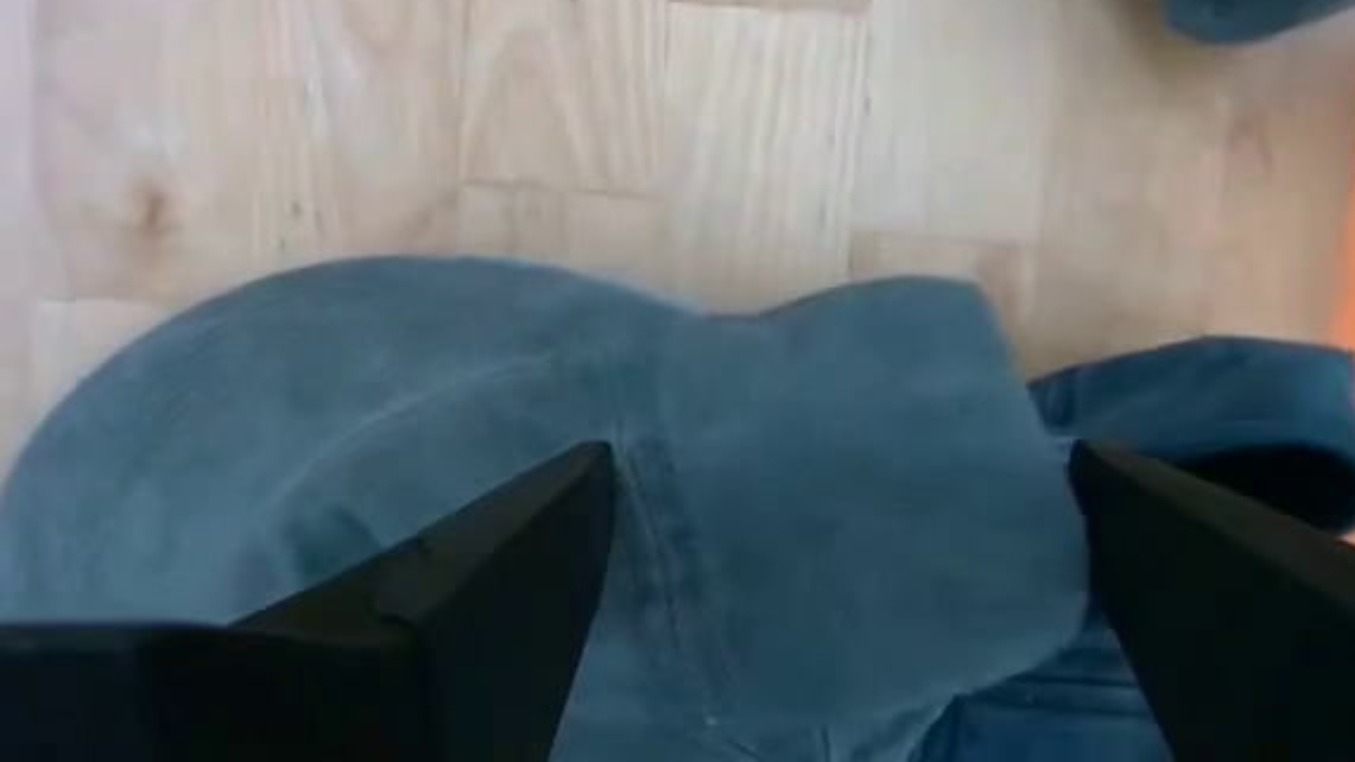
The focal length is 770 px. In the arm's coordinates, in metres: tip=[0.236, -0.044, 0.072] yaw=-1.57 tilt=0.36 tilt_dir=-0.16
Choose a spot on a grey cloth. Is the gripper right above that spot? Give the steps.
Grey cloth: pixel (845, 580)
Going straight down, the gripper lands at: (829, 462)
Gap right in the picture ≈ 0.002 m
Gap up in the picture ≈ -0.016 m
Picture right, in the arm's axes = (cos(yaw), sin(yaw)) = (cos(-1.57), sin(-1.57)) = (0.001, -1.000)
Picture up, in the arm's axes = (-sin(yaw), cos(yaw)) = (1.000, 0.001)
Move = gap right × picture right + gap up × picture up = 0.002 × (0.001, -1.000) + (-0.016) × (1.000, 0.001) = (-0.016, -0.002) m
Target = tip + move = (0.236, -0.044) + (-0.016, -0.002) = (0.220, -0.046) m
Distance to move = √((-0.016)² + (-0.002)²) = 0.016 m
Lined up (within 0.02 m)? 0.016 < 0.02, so yes
